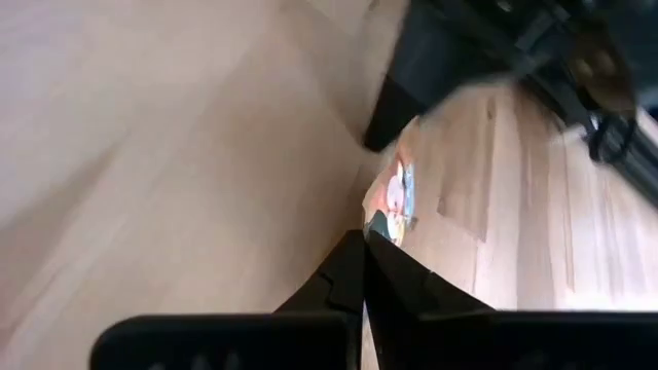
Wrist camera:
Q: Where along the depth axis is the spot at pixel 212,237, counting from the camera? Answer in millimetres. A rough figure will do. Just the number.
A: 123
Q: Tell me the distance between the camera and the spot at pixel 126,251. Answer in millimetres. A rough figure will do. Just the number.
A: 108
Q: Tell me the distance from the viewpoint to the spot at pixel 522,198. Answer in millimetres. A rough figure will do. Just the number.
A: 244
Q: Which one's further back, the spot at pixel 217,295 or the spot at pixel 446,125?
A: spot at pixel 446,125
